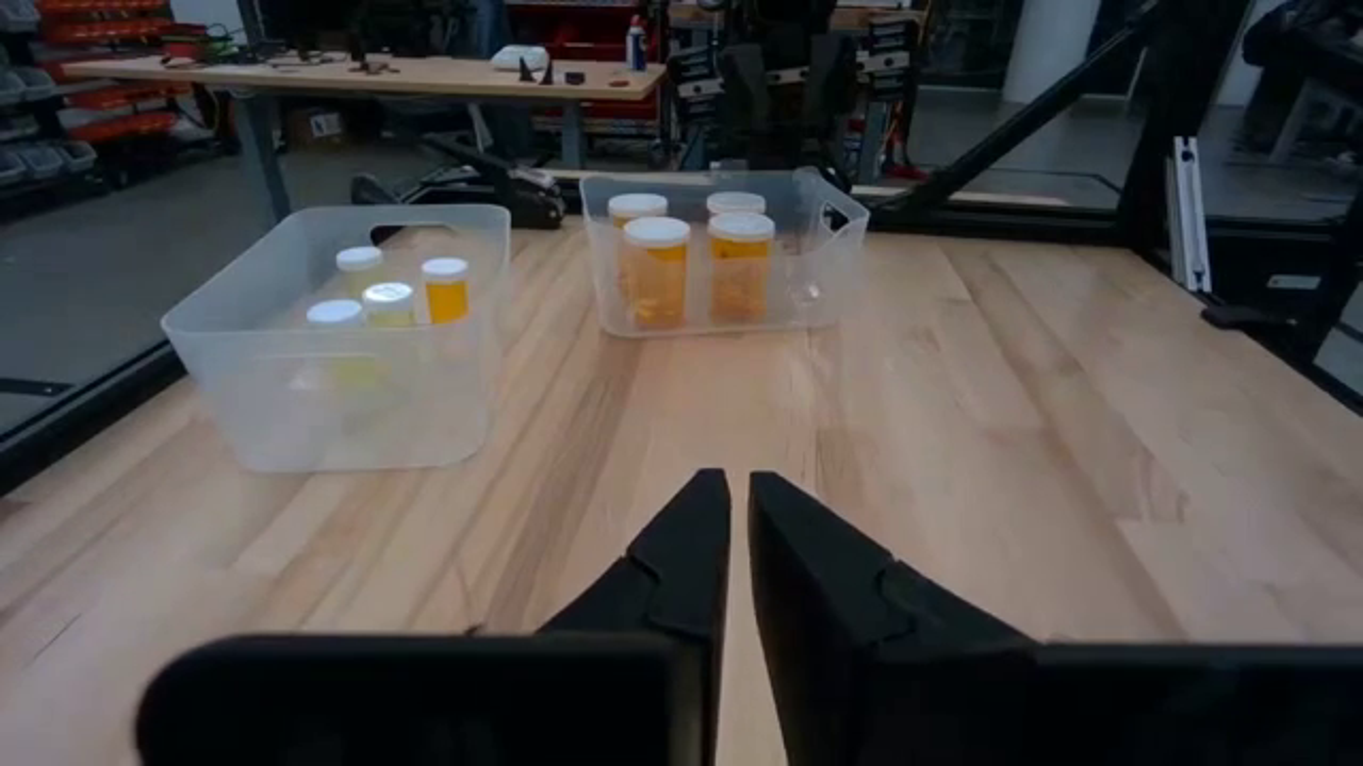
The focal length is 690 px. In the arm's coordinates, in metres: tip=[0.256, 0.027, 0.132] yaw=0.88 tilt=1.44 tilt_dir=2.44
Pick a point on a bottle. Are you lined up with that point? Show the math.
Bottle: at (441, 269)
Where the gripper would land if it went straight down: below the image
Offset right in the image: about -0.156 m
Offset up in the image: about 0.314 m
Image right, in the arm's axes = (cos(yaw), sin(yaw)) = (cos(0.88), sin(0.88)) = (0.637, 0.771)
Image up, in the arm's axes = (-sin(yaw), cos(yaw)) = (-0.771, 0.637)
Move = offset right * image right + offset up * image up = -0.156 * (0.637, 0.771) + 0.314 * (-0.771, 0.637) = (-0.341, 0.080) m
New position = tip + move = (0.256, 0.027) + (-0.341, 0.080) = (-0.085, 0.107) m
Length of the move = sqrt((-0.341)^2 + 0.080^2) = 0.350 m
Lined up (within 0.02 m)? 0.350 >= 0.02, so no
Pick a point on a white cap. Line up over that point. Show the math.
White cap: at (650, 232)
Where the gripper would land if it went straight down: below the image
Offset right in the image: about -0.033 m
Offset up in the image: about 0.375 m
Image right, in the arm's axes = (cos(yaw), sin(yaw)) = (cos(0.88), sin(0.88)) = (0.637, 0.771)
Image up, in the arm's axes = (-sin(yaw), cos(yaw)) = (-0.771, 0.637)
Move = offset right * image right + offset up * image up = -0.033 * (0.637, 0.771) + 0.375 * (-0.771, 0.637) = (-0.310, 0.213) m
New position = tip + move = (0.256, 0.027) + (-0.310, 0.213) = (-0.054, 0.240) m
Length of the move = sqrt((-0.310)^2 + 0.213^2) = 0.376 m
Lined up before moving (within 0.02 m)? 0.376 >= 0.02, so no
